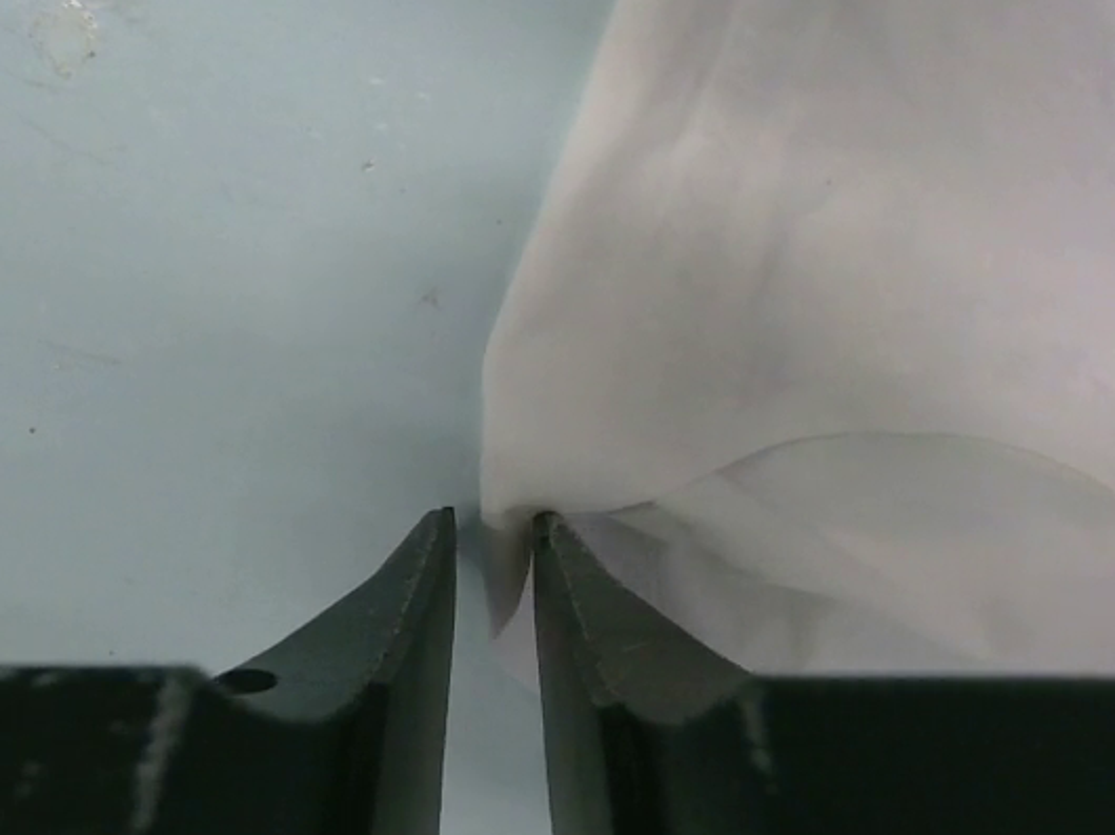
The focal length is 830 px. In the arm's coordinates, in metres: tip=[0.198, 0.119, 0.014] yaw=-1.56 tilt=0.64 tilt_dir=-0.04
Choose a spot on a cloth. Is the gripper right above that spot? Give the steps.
Cloth: pixel (821, 360)
Spot straight below the gripper: (484, 506)
Error right in the picture ≈ 0.061 m
Error up in the picture ≈ 0.027 m
Picture right, in the arm's axes = (cos(yaw), sin(yaw)) = (cos(-1.56), sin(-1.56)) = (0.011, -1.000)
Picture up, in the arm's axes = (-sin(yaw), cos(yaw)) = (1.000, 0.011)
Move = error right · picture right + error up · picture up = 0.061 · (0.011, -1.000) + 0.027 · (1.000, 0.011) = (0.028, -0.061) m
Target = tip + move = (0.198, 0.119) + (0.028, -0.061) = (0.226, 0.058) m
Length of the move = √(0.028² + (-0.061)²) = 0.067 m
Lined up (within 0.02 m)? 0.067 ≥ 0.02, so no
